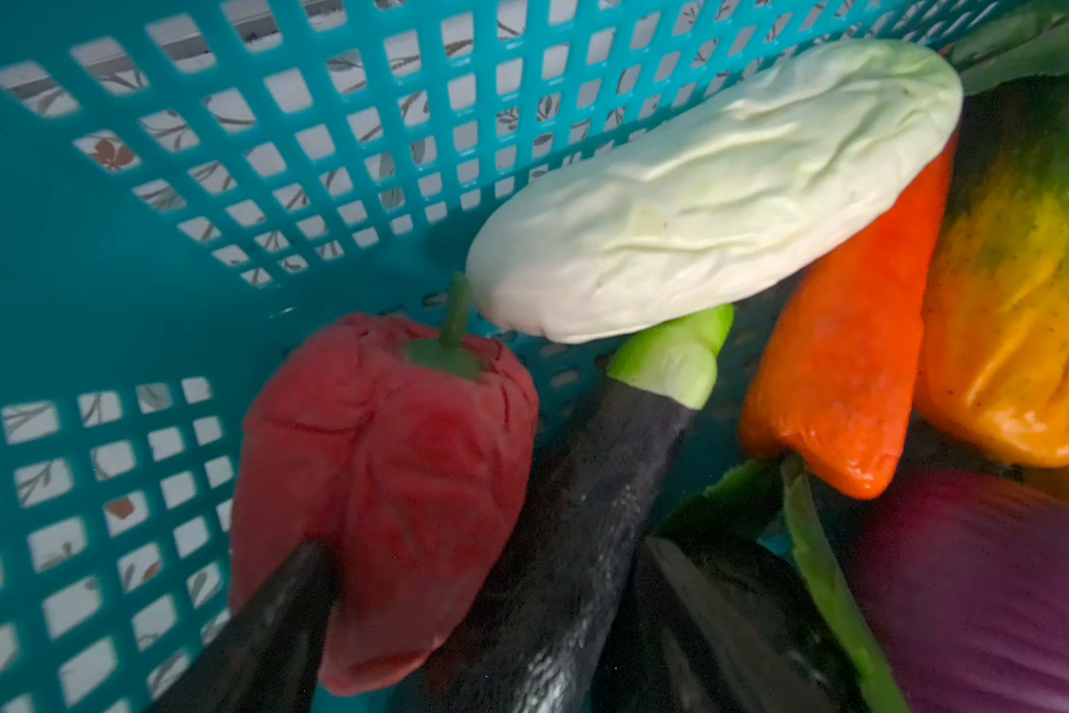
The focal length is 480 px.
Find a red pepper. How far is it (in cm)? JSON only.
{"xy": [390, 420], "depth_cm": 9.5}
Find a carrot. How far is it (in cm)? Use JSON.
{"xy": [831, 391], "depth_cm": 12.1}
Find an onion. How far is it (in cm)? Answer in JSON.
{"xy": [1020, 625], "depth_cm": 10.1}
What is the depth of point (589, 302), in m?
0.111
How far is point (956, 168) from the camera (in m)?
0.135
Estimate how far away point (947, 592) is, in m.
0.109
